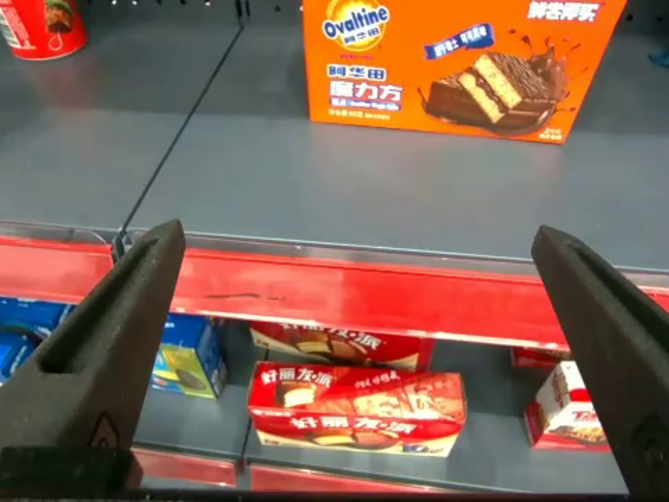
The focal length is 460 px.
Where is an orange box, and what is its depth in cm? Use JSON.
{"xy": [442, 70], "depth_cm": 27.9}
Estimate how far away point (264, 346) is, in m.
0.618
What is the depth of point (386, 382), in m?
0.495
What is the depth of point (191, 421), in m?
0.571
